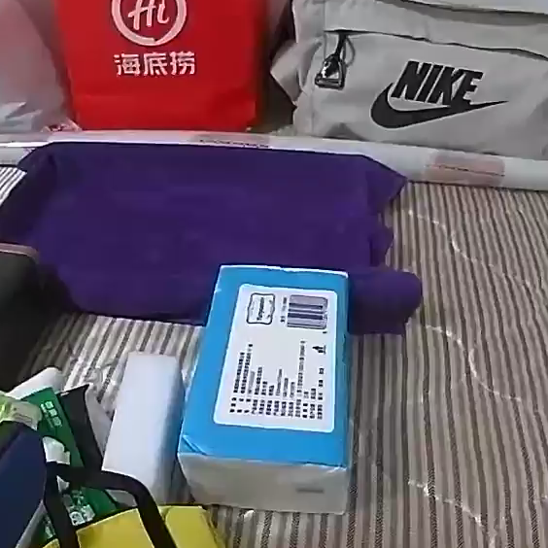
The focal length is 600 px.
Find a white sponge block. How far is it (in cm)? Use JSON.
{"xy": [145, 407], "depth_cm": 31.6}
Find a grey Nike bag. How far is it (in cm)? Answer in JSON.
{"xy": [434, 83], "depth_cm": 59.2}
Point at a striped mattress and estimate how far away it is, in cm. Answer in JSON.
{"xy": [501, 297], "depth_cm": 47.9}
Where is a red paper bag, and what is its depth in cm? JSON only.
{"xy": [155, 16], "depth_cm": 59.9}
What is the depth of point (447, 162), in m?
0.597
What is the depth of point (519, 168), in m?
0.597
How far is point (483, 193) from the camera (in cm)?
60.9
